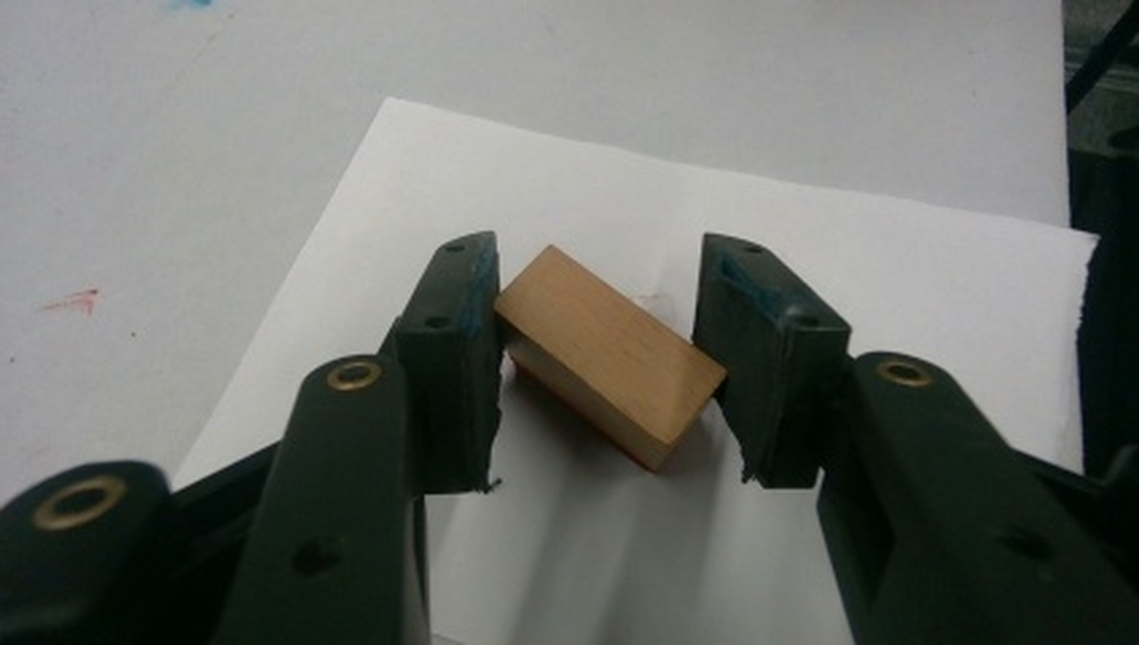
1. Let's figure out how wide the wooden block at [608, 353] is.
1.8 centimetres
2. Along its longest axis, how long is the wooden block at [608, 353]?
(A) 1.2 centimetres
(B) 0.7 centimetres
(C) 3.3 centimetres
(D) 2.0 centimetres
C
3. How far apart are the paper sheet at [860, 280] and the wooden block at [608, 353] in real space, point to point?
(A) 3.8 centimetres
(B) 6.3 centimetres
B
